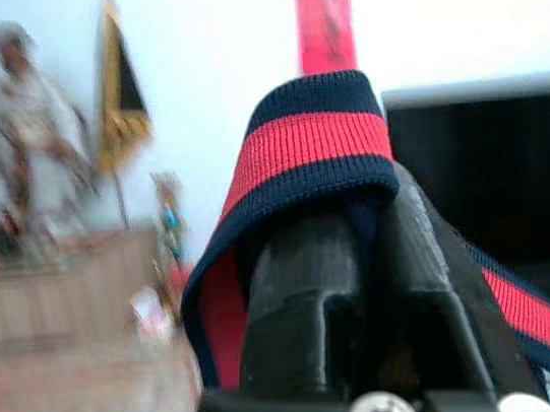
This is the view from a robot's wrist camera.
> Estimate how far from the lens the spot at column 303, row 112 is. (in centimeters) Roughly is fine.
7
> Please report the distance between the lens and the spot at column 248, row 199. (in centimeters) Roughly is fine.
6
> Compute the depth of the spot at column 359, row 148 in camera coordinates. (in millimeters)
62
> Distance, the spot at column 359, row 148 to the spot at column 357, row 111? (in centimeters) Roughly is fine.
1
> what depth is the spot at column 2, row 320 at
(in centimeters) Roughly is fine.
91
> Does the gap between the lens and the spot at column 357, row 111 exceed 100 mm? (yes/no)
No.
